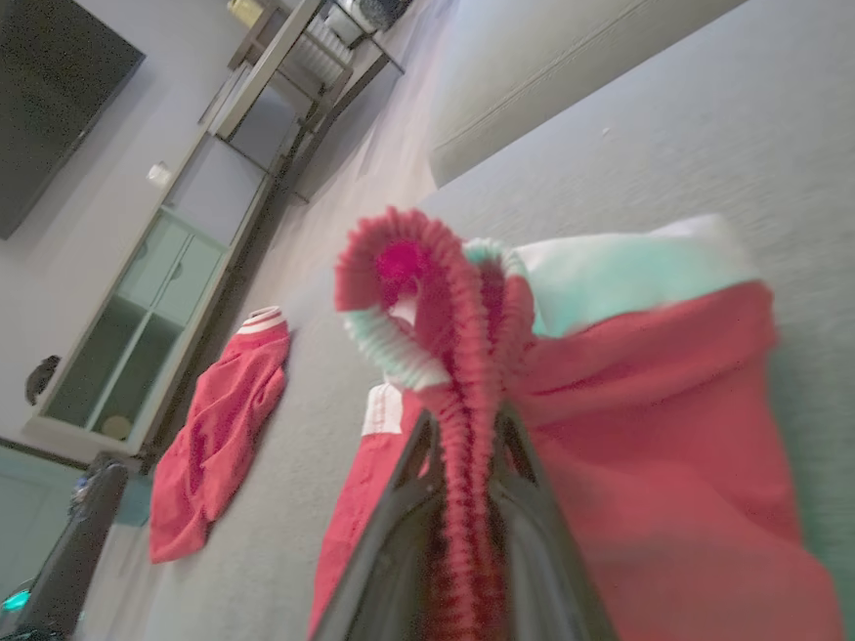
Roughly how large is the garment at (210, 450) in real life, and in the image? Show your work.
Physical size ~ 26.3 cm
Edge pixels: (158, 562), (278, 308)
Apparent size = sqrt((278 - 158)**2 + (562 - 308)**2) = 281 px
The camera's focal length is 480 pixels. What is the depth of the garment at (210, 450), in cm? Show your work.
Distance from the camera = focal length * physical size / apparent size = 480 * 26.3 / 281 = 44.9 cm
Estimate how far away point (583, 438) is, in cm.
12.7
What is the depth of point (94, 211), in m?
2.142
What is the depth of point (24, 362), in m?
1.876
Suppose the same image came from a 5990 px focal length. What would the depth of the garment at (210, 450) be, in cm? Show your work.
Distance from the camera = focal length * physical size / apparent size = 5990 * 26.3 / 281 = 560.6 cm
